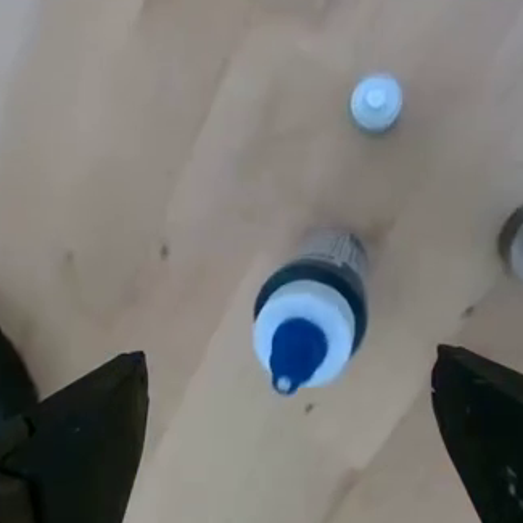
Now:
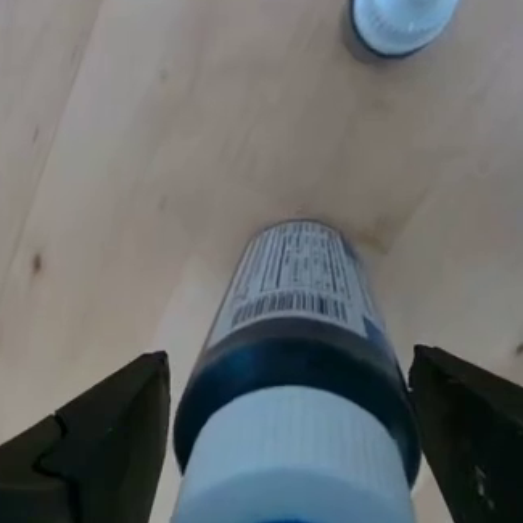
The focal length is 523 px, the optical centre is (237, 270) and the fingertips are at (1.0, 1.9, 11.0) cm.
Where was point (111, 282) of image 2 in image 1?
[209, 264]
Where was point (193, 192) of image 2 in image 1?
[263, 207]
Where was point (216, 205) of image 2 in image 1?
[277, 215]
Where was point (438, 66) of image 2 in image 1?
[405, 136]
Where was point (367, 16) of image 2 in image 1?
[357, 113]
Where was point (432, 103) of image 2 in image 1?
[404, 156]
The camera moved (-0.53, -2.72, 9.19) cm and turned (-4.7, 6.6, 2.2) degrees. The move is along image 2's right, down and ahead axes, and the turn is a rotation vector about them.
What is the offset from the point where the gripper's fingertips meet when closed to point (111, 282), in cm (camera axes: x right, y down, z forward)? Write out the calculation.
Match in image 1: (209, 264)
Lens distortion: small
Corrected for the turn = (209, 264) rotated by (4.7, -6.6, -2.2) degrees = (147, 223)
Parallax in y = 223 - 282 = -59 px
Pixels from centre = 223 - 270 = -47 px
Depth = (focal length × move down - pixels from centre × move ahead) / parallax = (523 × (-2.72) - (-47) × 9.19) / (-59) = (-1422.56 - (-431.93)) / (-59) = -990.63 / (-59) = 16.8 cm
Right of the camera = (x - centre x) × depth / focal length = (111 - 237) × 16.8 / 523 = -4.0 cm
Down from the camera = (y - centre y) × depth / focal length = (282 - 270) × 16.8 / 523 = 0.4 cm
Offset = (right, down, depth) - fingertips = (-4.0, 0.4, 16.8) - (1.0, 1.9, 11.0) = (-5.0, -1.5, 5.8) cm
Between the fingers? no
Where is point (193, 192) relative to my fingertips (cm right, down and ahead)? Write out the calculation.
Match in image 1: (263, 207)
Lens distortion: small
Corrected for the turn = (263, 207) rotated by (4.7, -6.6, -2.2) degrees = (199, 163)
Parallax in y = 163 - 192 = -29 px
Pixels from centre = 163 - 270 = -107 px
Depth = (focal length × move down - pixels from centre × move ahead) / parallax = (523 × (-2.72) - (-107) × 9.19) / (-29) = (-1422.56 - (-983.33)) / (-29) = -439.23 / (-29) = 15.1 cm
Right of the camera = (x - centre x) × depth / focal length = (193 - 237) × 15.1 / 523 = -1.3 cm
Down from the camera = (y - centre y) × depth / focal length = (192 - 270) × 15.1 / 523 = -2.3 cm
Offset = (right, down, depth) - fingertips = (-1.3, -2.3, 15.1) - (1.0, 1.9, 11.0) = (-2.3, -4.2, 4.1) cm
Between the fingers? no
